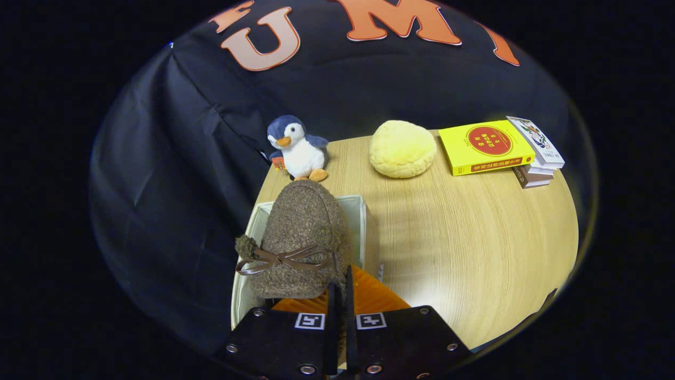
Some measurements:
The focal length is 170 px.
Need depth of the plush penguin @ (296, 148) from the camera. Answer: Depth: 45.0 centimeters.
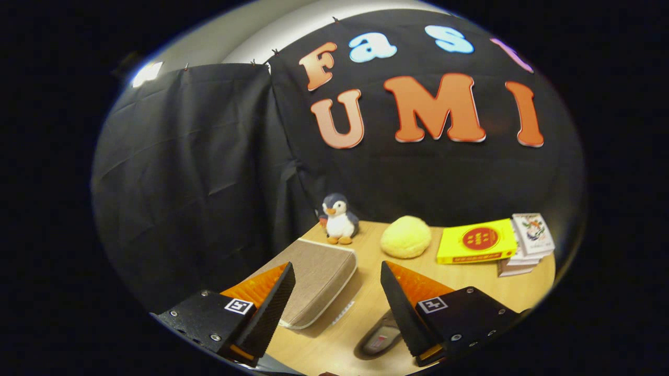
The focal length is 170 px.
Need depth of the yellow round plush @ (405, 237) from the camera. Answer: Depth: 50.2 centimeters.
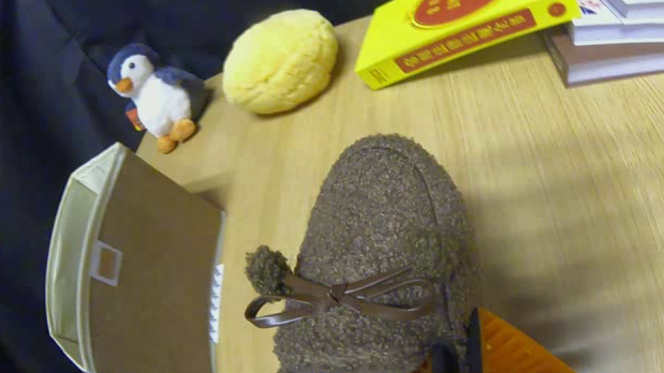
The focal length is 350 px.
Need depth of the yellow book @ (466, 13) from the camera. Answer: Depth: 32.2 centimeters.
